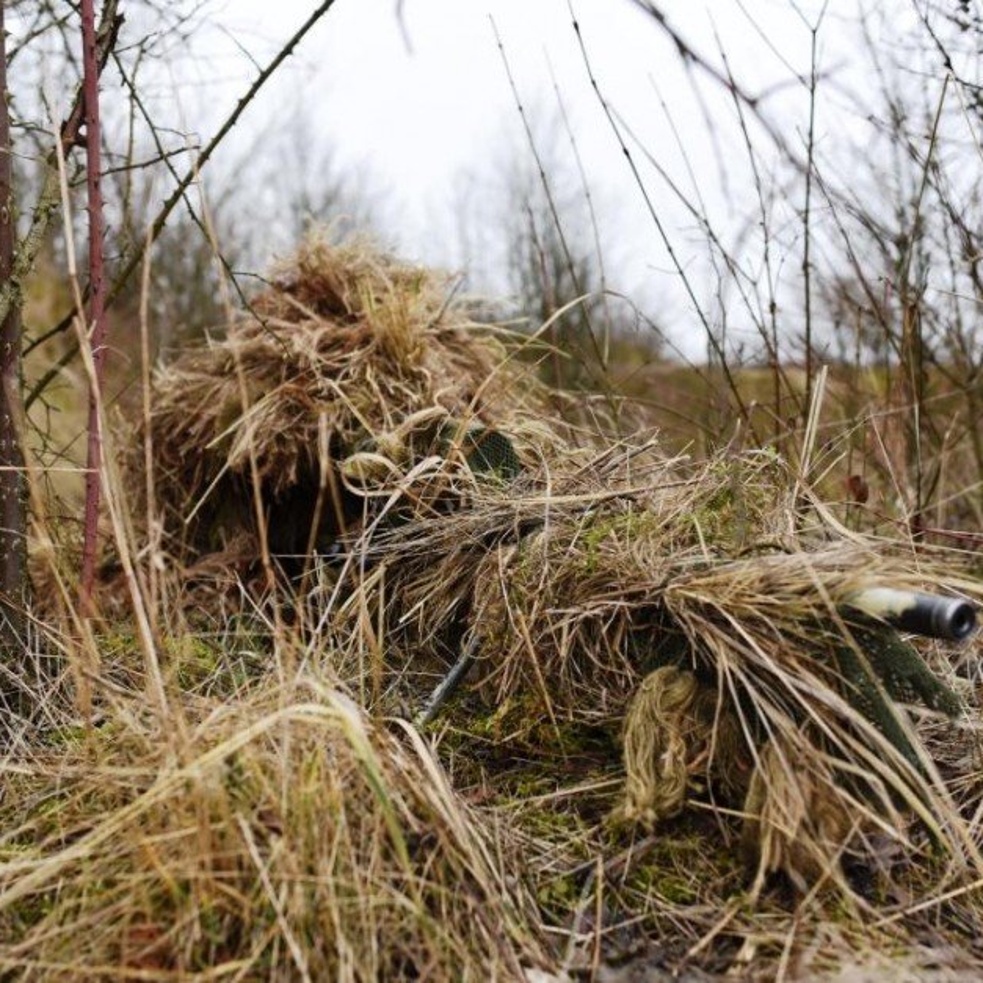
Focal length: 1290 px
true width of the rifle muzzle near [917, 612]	3.3 cm
